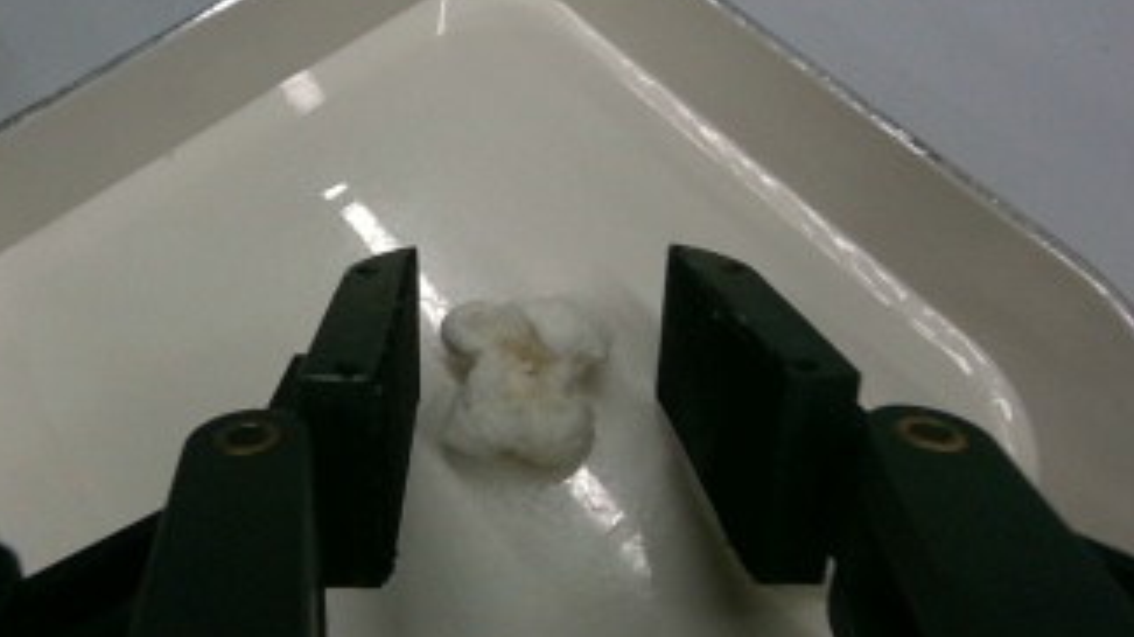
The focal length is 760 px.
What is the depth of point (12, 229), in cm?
13.2
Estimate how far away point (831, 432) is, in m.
0.068
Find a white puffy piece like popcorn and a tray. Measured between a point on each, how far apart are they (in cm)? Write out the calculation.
White puffy piece like popcorn: at (519, 376), depth ≈ 10.3 cm
Tray: at (1, 190), depth ≈ 12.8 cm
Offset in the image plane ≈ 9.1 cm
Depth offset = 12.8 − 10.3 = 2.5 cm
Total distance = √(offset in the image plane² + depth offset²) = √(9.1² + 2.5²) = 9.4 cm
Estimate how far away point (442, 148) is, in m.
0.137
